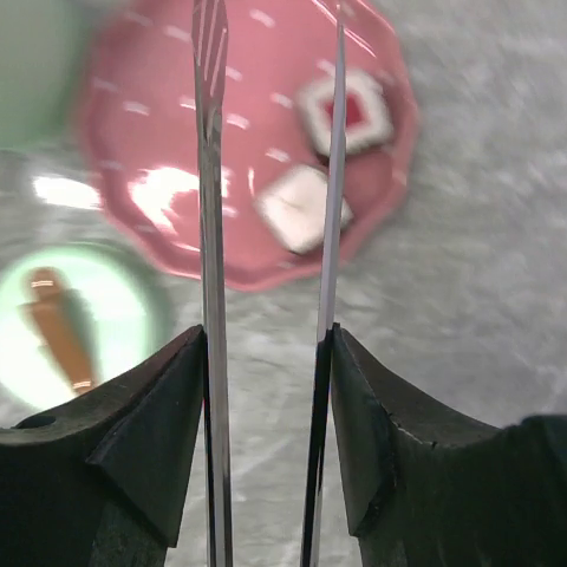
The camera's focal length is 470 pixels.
Question: Suppose a robot must pull the green lid near (125, 319), not push it, so it ends up further off-centre in the image. Which side of the green lid near (125, 319) should the gripper hold, right or left?
a) right
b) left
Answer: b) left

Question: Is the green lid near (125, 319) closer to the image's right edge than to its left edge?
a) yes
b) no
Answer: b) no

